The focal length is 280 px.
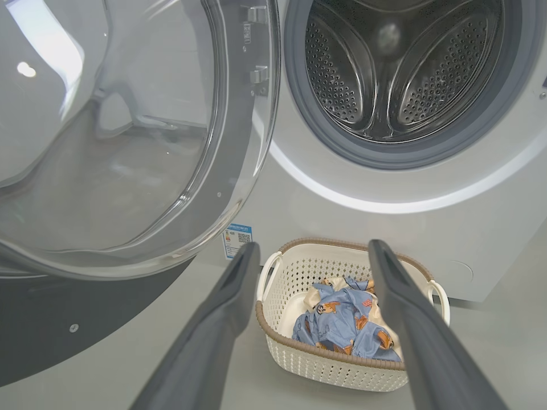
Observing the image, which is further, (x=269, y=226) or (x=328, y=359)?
(x=269, y=226)

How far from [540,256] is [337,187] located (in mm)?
677

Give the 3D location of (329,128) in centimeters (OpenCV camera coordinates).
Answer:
(8.8, -12.0, 43.9)

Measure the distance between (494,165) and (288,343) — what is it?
400 millimetres

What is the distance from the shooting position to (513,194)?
39.8 centimetres

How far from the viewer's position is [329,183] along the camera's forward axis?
19.51 inches

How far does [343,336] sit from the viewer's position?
436 millimetres

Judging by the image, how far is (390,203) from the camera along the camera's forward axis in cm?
48.4

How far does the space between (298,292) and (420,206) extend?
0.966ft

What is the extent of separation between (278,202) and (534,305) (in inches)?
24.70

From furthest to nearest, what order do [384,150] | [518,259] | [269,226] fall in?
[518,259], [269,226], [384,150]

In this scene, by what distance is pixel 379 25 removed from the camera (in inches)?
19.76

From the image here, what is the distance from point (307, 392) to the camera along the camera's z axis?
459mm

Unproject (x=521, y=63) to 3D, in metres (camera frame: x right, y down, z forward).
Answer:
(0.315, -0.181, 0.314)

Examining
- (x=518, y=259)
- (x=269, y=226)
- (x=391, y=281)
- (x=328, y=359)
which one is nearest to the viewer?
(x=391, y=281)

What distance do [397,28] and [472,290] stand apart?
53.2 cm

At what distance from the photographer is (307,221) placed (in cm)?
53.6

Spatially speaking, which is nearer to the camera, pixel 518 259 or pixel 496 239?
pixel 496 239

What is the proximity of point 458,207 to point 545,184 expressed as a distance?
12.7 cm

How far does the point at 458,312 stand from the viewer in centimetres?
56.6

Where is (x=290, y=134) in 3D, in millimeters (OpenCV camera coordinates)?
(28, -116, 464)

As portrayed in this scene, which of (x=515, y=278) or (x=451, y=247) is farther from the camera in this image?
(x=515, y=278)

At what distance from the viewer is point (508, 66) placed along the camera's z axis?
32.2cm
